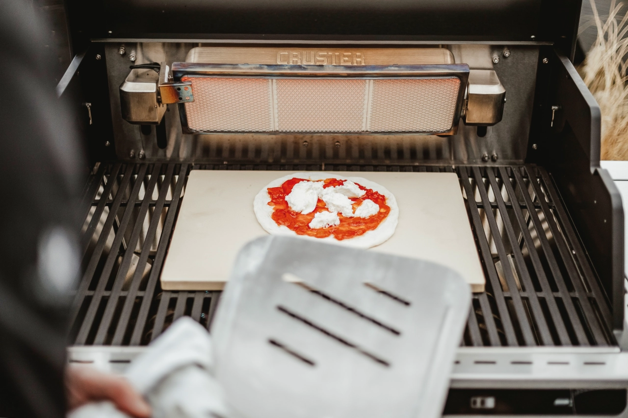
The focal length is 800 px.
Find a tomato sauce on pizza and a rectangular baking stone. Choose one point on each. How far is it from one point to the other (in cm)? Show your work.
Tomato sauce on pizza: pixel (335, 230), depth ≈ 115.0 cm
Rectangular baking stone: pixel (239, 225), depth ≈ 116.9 cm
Difference across the image ≈ 14.0 cm
Depth difference = 116.9 − 115.0 = 1.9 cm
Distance = √(difference across the image² + depth difference²) = √(14.0² + 1.9²) = 14.1 cm
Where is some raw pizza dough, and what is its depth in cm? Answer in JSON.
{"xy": [351, 241], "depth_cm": 112.4}
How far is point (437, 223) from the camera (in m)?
1.17
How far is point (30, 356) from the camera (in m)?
0.71
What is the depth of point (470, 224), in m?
1.18
